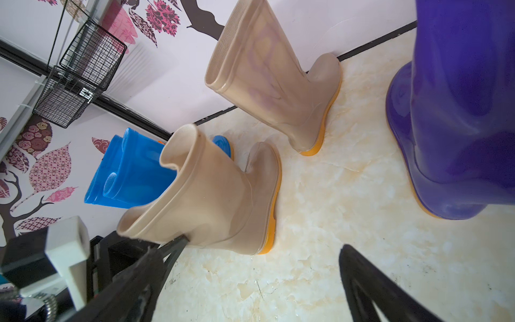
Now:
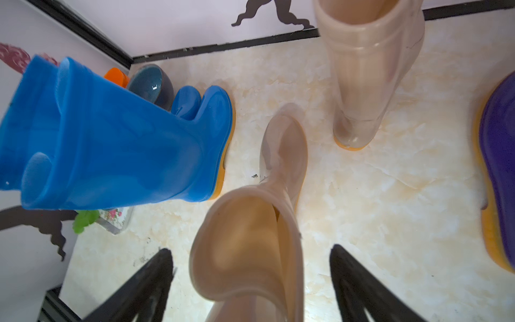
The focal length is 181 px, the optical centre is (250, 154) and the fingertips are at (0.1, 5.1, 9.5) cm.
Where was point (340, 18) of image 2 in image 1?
[211, 81]
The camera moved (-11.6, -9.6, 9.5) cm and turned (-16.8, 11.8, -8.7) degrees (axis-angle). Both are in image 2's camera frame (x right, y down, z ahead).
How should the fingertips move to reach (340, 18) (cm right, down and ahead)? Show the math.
In image 1: (211, 81)
Lens distortion: small
Corrected for the turn = (211, 81) rotated by (16.8, -11.8, 8.7) degrees = (177, -10)
Disparity in x = 177 − 340 = -163 px
Pixels from centre = 177 − 250 = -73 px
Depth = (focal length × move right − pixels from centre × move ahead) ÷ disparity = (181 × (-11.6) − (-73) × 9.5) ÷ (-163) = (-2099.6 − (-693.5)) ÷ (-163) = -1406.1 ÷ (-163) = 8.6 cm
Right of the camera ≈ 4.3 cm
Down from the camera ≈ -6.1 cm
From the fingertips = (right, down, depth) − fingertips = (4.3, -6.1, 8.6) − (0.1, 5.1, 9.5) = (4.2, -11.2, -0.9) cm
If I closed now, would that point be between the fingertips? no
